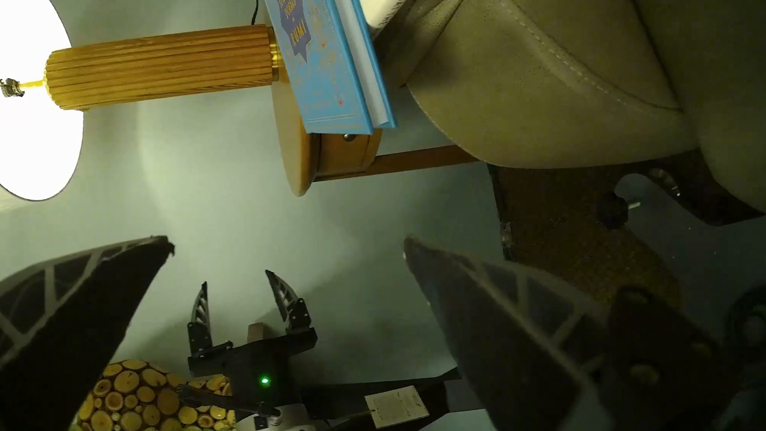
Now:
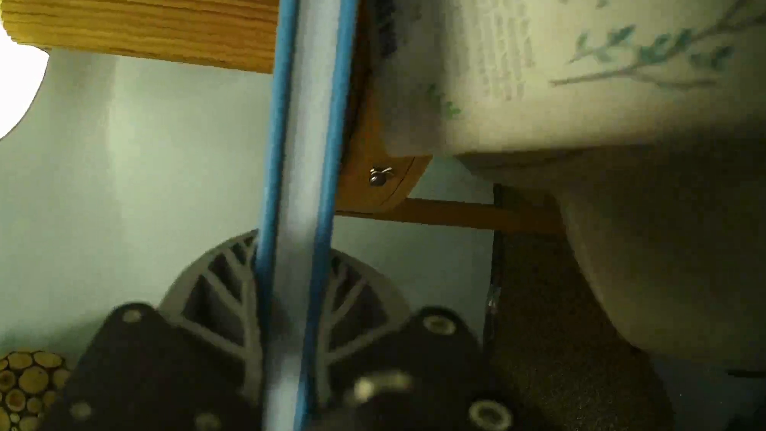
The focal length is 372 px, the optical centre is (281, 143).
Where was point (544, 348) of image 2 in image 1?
[558, 261]
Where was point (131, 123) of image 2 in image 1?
[162, 156]
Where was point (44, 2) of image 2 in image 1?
[81, 73]
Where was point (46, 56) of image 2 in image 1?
[82, 116]
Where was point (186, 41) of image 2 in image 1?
[194, 76]
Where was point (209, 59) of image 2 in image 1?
[214, 85]
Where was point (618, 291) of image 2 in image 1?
[454, 130]
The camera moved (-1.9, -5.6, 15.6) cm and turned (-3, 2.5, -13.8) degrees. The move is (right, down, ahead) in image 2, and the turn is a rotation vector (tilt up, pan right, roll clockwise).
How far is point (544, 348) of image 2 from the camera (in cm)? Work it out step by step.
In image 1: (558, 261)
Lens distortion: too large to triangulate
Depth by eye: about 72.0 cm
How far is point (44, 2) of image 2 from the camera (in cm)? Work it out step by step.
In image 1: (81, 73)
Lens distortion: too large to triangulate
Depth by eye: about 46.7 cm
